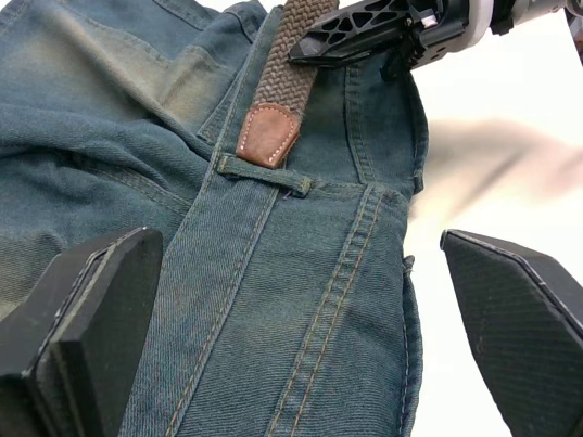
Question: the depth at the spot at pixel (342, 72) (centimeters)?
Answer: About 31.7 cm.

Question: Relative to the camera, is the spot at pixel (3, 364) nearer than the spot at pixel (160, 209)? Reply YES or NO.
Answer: YES.

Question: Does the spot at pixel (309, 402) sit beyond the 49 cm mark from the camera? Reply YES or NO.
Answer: NO.

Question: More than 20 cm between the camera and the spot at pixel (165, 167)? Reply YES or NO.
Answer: YES.

